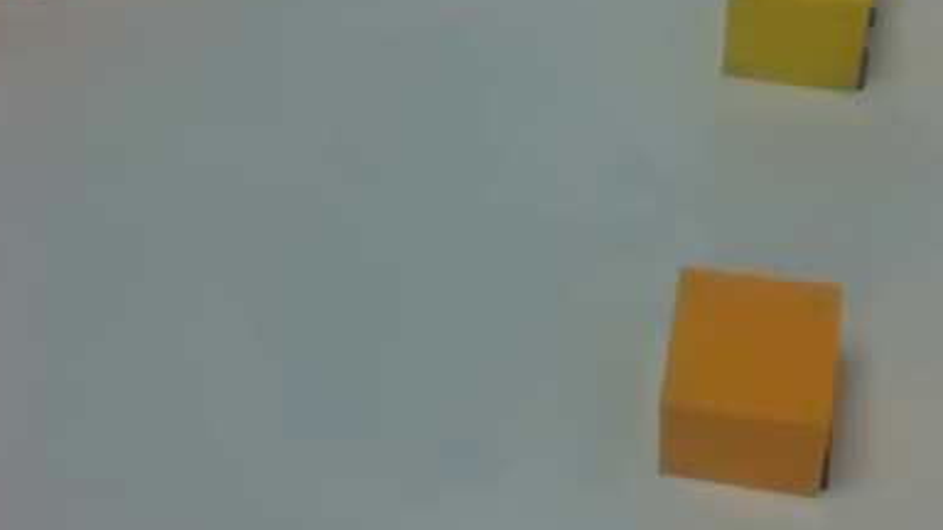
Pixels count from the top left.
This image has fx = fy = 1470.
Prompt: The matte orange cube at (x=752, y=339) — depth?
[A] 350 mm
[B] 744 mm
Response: [A]

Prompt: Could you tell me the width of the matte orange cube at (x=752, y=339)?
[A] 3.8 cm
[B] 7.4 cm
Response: [A]

